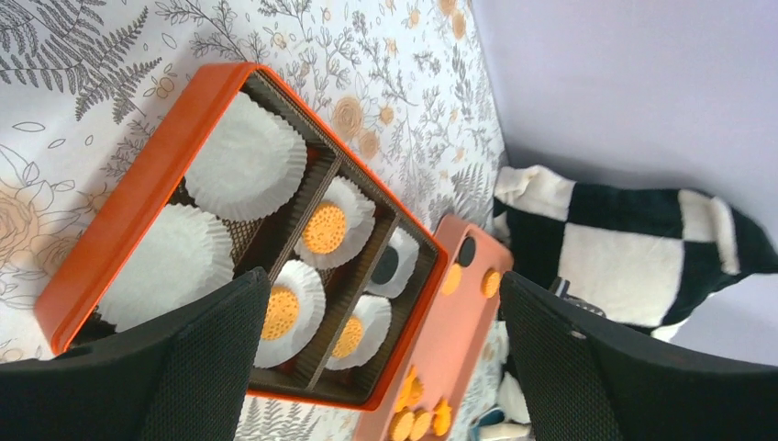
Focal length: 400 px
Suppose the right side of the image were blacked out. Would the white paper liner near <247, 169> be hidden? no
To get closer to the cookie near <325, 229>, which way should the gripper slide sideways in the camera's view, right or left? left
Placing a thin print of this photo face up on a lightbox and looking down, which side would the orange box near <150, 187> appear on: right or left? left
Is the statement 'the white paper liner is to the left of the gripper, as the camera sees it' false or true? true
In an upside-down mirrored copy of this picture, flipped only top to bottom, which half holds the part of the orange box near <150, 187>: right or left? left
